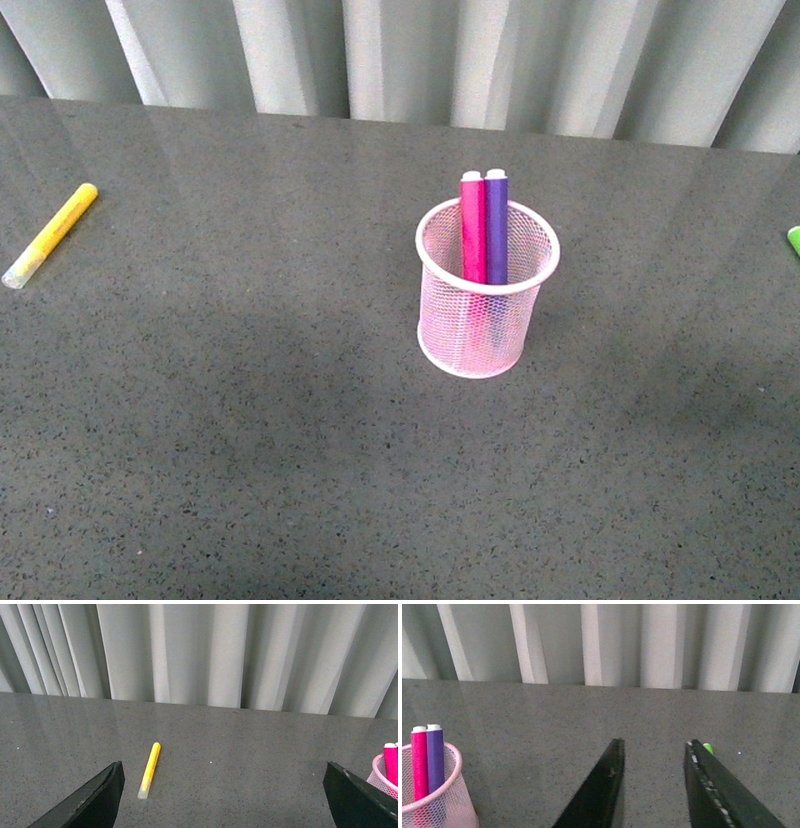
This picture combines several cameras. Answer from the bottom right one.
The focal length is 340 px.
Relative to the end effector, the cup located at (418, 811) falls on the left.
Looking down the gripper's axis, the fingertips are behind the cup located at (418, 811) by 11.7 cm.
